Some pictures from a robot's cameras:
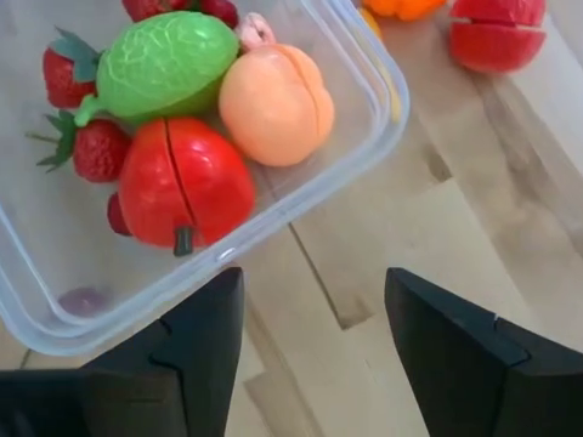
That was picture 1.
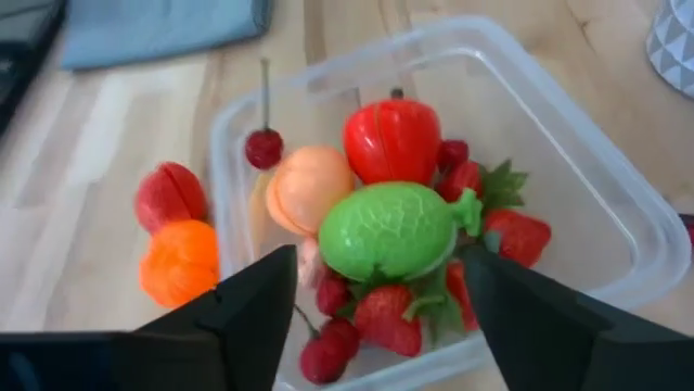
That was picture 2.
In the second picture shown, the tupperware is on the right.
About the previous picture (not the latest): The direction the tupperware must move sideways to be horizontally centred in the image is right.
